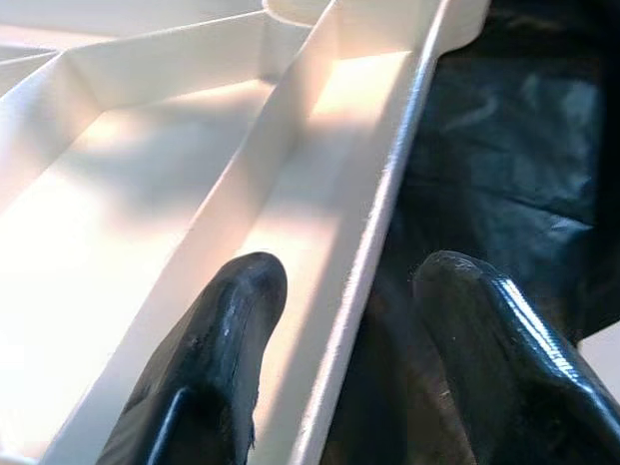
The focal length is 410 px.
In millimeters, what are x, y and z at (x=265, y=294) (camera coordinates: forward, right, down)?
(85, -9, 13)

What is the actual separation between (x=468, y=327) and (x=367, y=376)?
41mm

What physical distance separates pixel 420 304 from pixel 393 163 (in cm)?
4.0

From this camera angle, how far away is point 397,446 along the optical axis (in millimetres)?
96

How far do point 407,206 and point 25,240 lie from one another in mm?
151

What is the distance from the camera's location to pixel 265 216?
0.489ft

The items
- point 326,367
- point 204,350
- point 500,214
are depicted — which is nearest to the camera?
point 204,350

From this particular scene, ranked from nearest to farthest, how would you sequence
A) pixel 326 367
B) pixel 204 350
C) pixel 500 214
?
pixel 204 350, pixel 326 367, pixel 500 214

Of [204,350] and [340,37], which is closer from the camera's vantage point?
[204,350]

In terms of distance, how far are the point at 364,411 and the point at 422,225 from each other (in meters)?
0.07

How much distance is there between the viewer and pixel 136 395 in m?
0.06

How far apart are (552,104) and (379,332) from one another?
5.15 inches

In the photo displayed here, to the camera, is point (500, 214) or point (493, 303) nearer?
point (493, 303)

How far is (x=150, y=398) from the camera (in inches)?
2.28

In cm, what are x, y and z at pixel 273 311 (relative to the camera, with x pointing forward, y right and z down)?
(9.1, -0.8, 1.8)

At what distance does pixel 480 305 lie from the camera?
0.228 feet

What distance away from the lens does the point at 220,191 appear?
0.14 m

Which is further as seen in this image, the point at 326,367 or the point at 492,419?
the point at 326,367

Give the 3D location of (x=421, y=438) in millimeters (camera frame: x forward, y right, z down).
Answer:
(97, 27, 50)

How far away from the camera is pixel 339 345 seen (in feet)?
0.32

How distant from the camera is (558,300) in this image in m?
0.12

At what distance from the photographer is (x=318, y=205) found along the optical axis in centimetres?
16.3

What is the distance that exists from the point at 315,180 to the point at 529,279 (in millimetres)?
91
